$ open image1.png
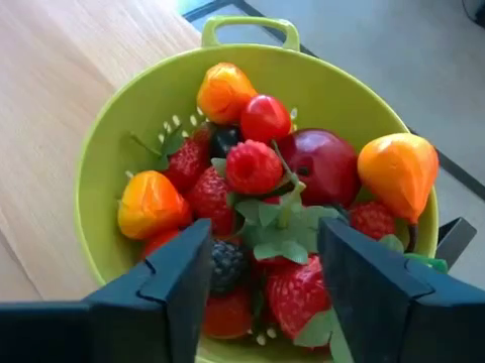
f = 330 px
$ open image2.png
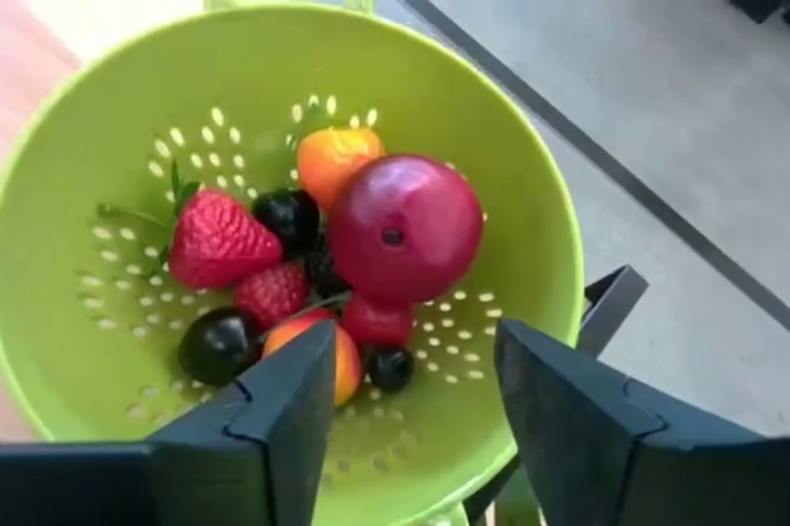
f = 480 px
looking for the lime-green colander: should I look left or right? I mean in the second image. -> Left
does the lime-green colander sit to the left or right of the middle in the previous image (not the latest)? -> Right
